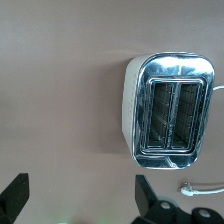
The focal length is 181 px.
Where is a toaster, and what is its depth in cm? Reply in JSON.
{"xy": [168, 116], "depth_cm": 37.6}
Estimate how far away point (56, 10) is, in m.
0.476
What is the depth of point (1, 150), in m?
0.578
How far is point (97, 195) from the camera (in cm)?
62.6
